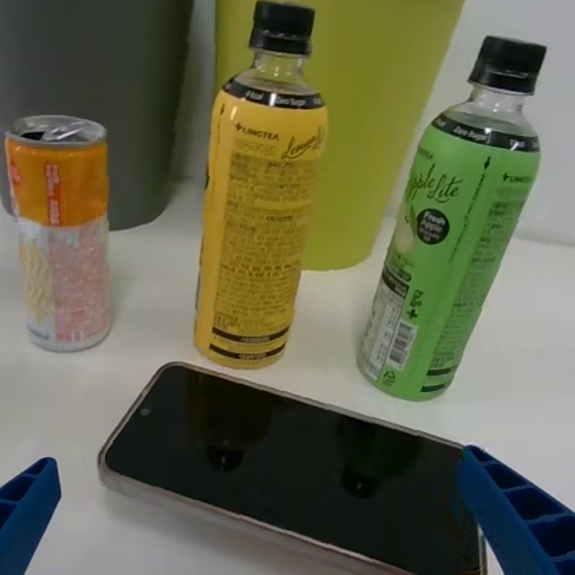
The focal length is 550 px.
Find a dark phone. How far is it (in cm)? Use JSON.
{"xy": [406, 500], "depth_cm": 23.0}
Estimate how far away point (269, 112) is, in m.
0.265
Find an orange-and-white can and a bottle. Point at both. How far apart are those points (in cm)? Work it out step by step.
Orange-and-white can: pixel (57, 178), depth ~ 27.9 cm
Bottle: pixel (463, 193), depth ~ 27.0 cm
Offset across the image ~ 20.6 cm
Depth offset = 27.9 - 27.0 = 0.9 cm
Straight-line distance = sqrt(offset across the image**2 + depth offset**2) = sqrt(20.6**2 + 0.9**2) = 20.6 cm
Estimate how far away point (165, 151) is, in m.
0.502
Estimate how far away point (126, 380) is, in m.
0.328
